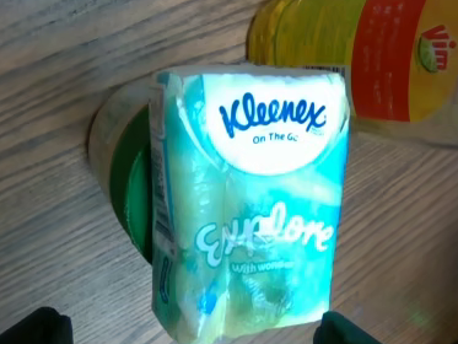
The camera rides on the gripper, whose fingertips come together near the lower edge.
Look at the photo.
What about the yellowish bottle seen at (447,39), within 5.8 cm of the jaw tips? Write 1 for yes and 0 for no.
0

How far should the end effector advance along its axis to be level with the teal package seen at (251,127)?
2.1 cm.

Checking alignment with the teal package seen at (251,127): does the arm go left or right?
Right.

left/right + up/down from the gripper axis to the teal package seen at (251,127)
1.6 cm to the right; 4.3 cm up.

